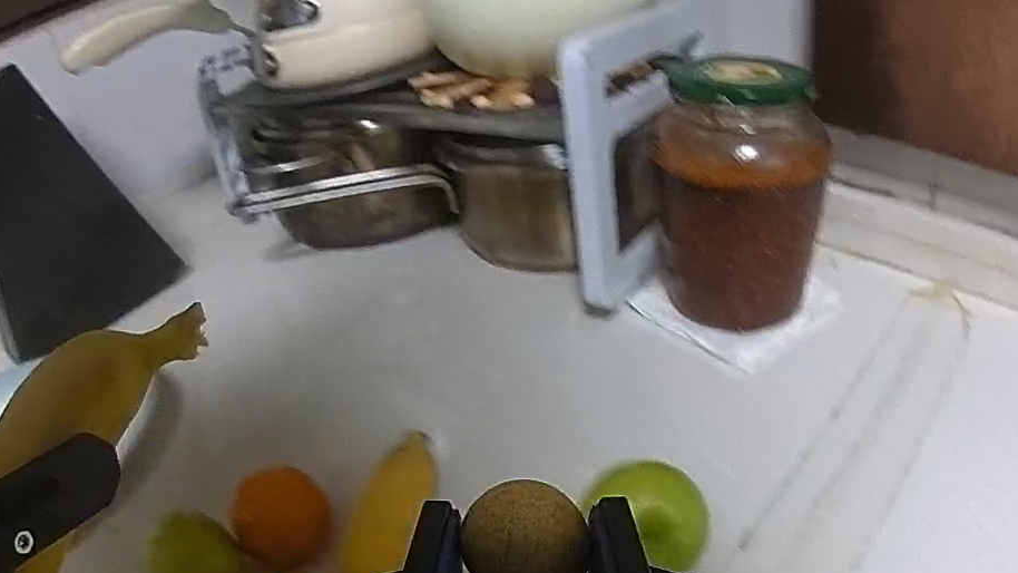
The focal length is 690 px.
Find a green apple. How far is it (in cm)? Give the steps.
Location: (664, 510)
Opposite edges: (607, 469), (705, 547)
Size in pixels = √((705 - 607)² + (547 - 469)²) = 125 px
Real size ≈ 4.7 cm
Distance = focal length · real size / size in pixels = 690 · 4.7 / 125 = 25.9 cm
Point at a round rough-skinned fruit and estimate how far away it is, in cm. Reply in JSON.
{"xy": [525, 543], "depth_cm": 10.8}
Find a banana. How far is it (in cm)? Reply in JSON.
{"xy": [388, 504], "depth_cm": 28.5}
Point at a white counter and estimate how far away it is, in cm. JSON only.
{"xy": [903, 521], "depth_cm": 26.2}
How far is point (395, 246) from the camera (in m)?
0.534
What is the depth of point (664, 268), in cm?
44.4
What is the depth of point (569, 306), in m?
0.437
